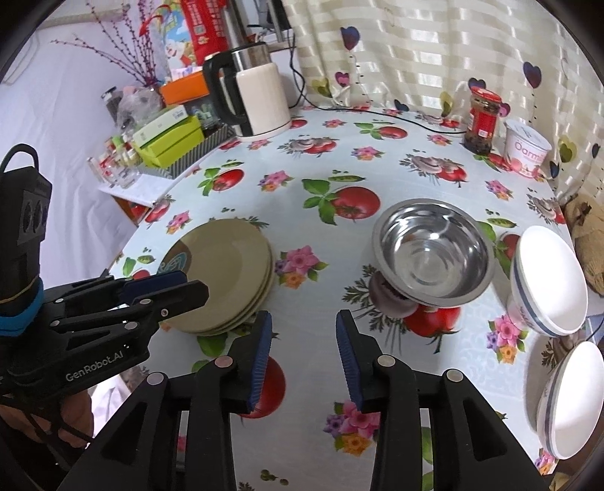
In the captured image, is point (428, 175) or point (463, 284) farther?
point (428, 175)

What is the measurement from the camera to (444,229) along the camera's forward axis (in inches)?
8.54

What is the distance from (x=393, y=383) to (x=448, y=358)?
15.4 centimetres

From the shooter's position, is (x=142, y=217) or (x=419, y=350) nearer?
(x=419, y=350)

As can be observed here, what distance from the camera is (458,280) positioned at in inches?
7.96

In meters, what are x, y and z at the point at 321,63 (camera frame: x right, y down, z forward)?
(0.051, -0.482, 0.429)

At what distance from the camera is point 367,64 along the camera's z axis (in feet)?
1.27

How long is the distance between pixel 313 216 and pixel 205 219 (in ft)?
0.57

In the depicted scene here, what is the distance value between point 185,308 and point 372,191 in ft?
0.91

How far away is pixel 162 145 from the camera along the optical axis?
0.45 meters

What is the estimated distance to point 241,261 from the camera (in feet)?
0.81

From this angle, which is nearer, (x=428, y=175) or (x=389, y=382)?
(x=389, y=382)

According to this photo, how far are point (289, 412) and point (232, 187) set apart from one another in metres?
0.35

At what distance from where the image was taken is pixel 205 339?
0.23 metres

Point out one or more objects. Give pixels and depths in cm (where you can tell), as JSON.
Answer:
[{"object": "electric kettle", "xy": [253, 98], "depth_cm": 41.0}, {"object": "red-lidded jar", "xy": [481, 121]}, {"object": "steel bowl", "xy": [434, 253], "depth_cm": 23.1}, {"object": "blue band", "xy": [520, 297]}, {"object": "yoghurt tub", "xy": [527, 147]}]

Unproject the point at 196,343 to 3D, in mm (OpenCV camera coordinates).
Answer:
(-115, 96, 224)

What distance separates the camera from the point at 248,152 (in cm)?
45.9

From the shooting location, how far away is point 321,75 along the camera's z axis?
456 mm
